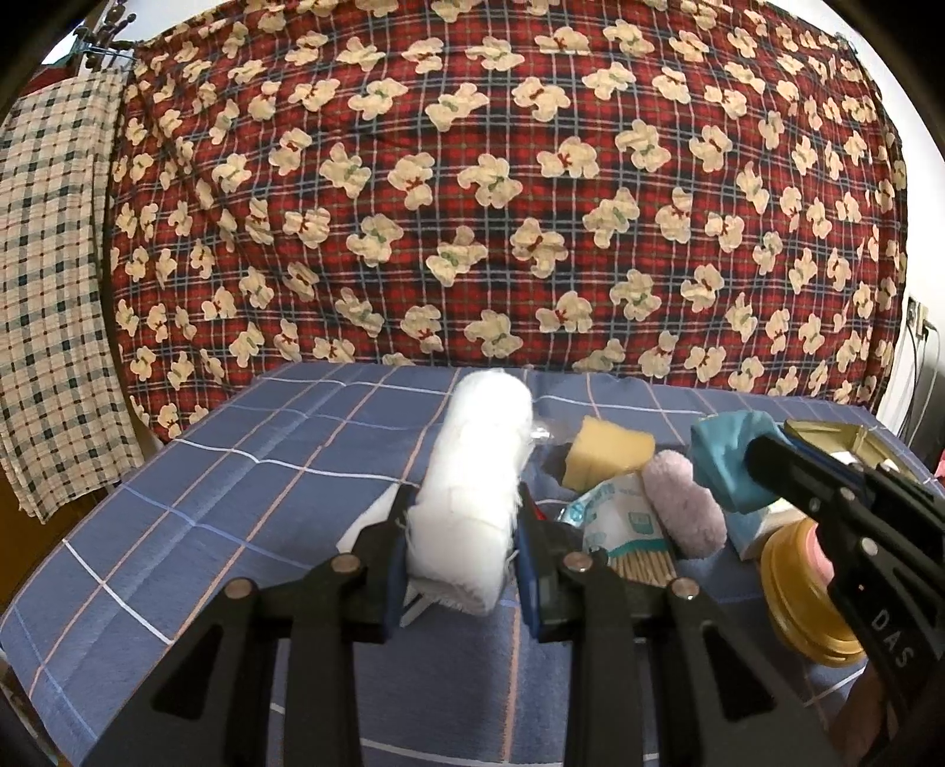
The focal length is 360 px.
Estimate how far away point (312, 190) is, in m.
0.392
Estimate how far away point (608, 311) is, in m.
0.435
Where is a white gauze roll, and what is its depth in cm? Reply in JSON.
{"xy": [460, 520], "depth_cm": 8.9}
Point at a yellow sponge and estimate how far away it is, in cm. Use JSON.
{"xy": [605, 451], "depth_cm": 24.6}
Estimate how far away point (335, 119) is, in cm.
34.4
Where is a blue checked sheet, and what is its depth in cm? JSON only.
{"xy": [257, 491], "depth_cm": 24.6}
